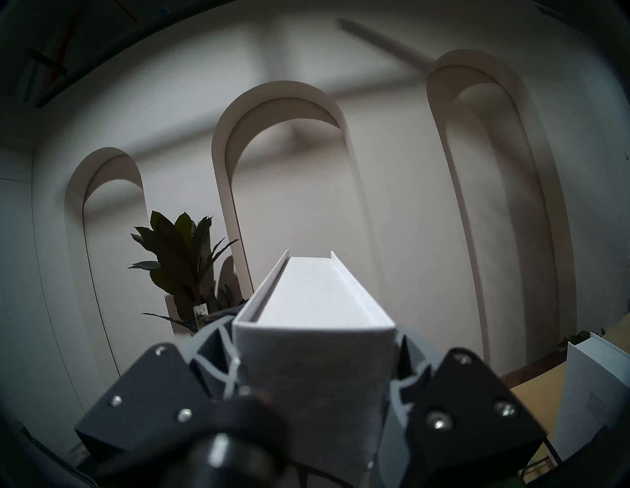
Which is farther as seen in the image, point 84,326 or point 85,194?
point 85,194

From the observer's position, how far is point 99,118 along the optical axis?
4.591 ft

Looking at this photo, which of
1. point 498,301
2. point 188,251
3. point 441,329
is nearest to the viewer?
point 188,251

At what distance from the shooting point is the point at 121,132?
1.385 m

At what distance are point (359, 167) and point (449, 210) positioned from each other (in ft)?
1.800

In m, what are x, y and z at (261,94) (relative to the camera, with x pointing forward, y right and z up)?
(1.409, -0.312, 0.935)

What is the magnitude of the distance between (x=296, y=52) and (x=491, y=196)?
1511 mm

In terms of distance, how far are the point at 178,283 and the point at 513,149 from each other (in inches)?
86.51

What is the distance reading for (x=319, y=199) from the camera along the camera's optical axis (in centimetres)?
149.3

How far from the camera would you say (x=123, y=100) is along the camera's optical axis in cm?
138.5

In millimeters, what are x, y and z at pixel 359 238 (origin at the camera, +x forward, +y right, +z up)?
(1477, 299, 38)

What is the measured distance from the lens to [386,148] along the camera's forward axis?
127.9 cm

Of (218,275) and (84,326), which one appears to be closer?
(218,275)

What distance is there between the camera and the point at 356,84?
1.284 metres

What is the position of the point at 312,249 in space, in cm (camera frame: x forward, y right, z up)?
(150.3, 0.4, -3.0)

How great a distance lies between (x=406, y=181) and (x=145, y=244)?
135.8 centimetres

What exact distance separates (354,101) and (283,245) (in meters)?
0.943

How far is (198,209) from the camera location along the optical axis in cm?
135.3

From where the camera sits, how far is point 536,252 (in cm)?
138.9

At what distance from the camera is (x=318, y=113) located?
1.485 metres

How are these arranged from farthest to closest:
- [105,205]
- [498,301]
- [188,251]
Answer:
[105,205]
[498,301]
[188,251]

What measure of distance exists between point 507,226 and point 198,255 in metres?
1.875

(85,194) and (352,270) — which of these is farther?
(85,194)
